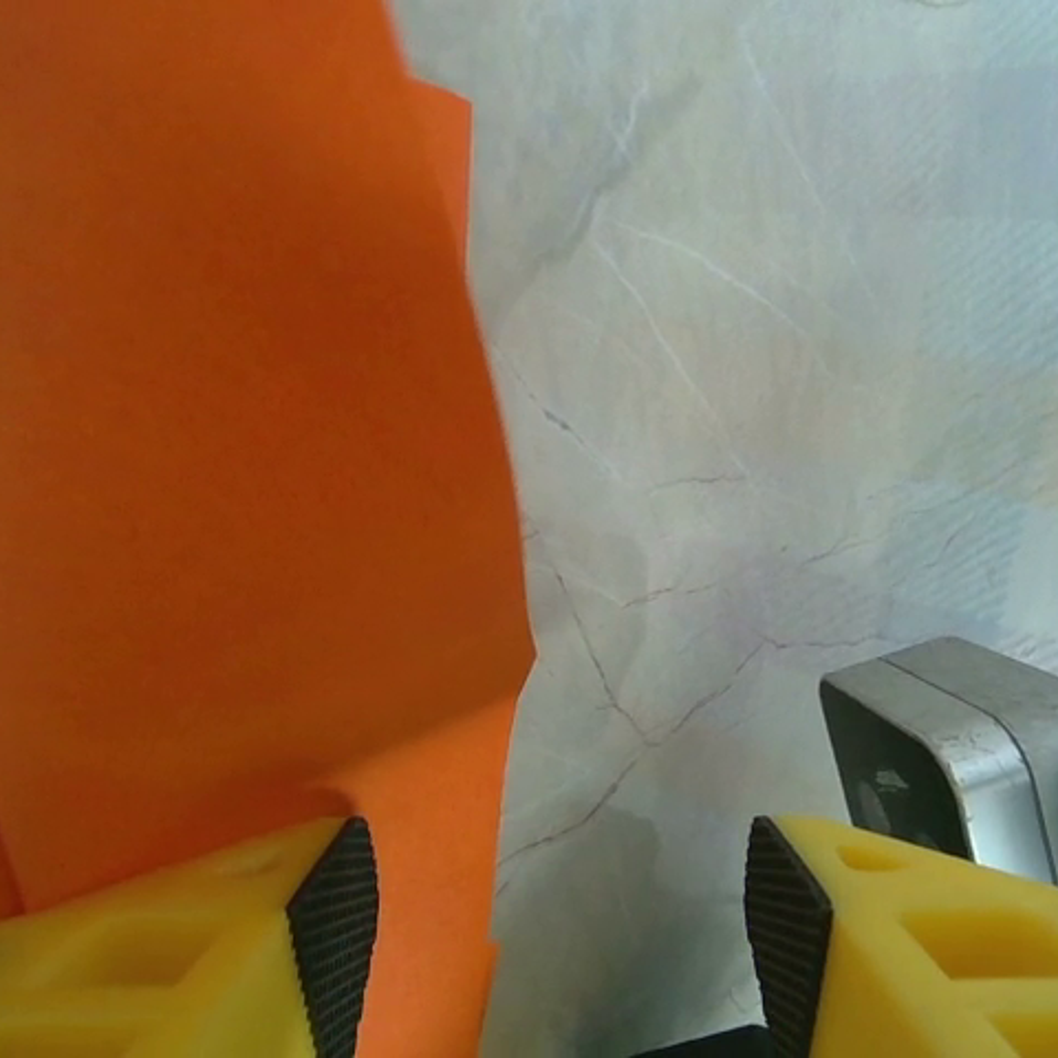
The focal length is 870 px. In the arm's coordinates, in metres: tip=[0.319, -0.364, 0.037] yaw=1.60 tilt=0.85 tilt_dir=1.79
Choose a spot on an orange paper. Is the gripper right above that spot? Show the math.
Orange paper: pixel (188, 439)
Where the gripper would land: (445, 795)
Error right in the image ≈ -0.026 m
Error up in the image ≈ 0.048 m
Image right, in the arm's axes = (cos(yaw), sin(yaw)) = (cos(1.60), sin(1.60)) = (-0.029, 1.000)
Image up, in the arm's axes = (-sin(yaw), cos(yaw)) = (-1.000, -0.029)
Move = error right × image right + error up × image up = -0.026 × (-0.029, 1.000) + 0.048 × (-1.000, -0.029) = (-0.047, -0.027) m
Goal = tip + move = (0.319, -0.364) + (-0.047, -0.027) = (0.272, -0.391) m
Distance to move = √((-0.047)² + (-0.027)²) = 0.054 m
Lined up (within 0.02 m)? 0.054 ≥ 0.02, so no
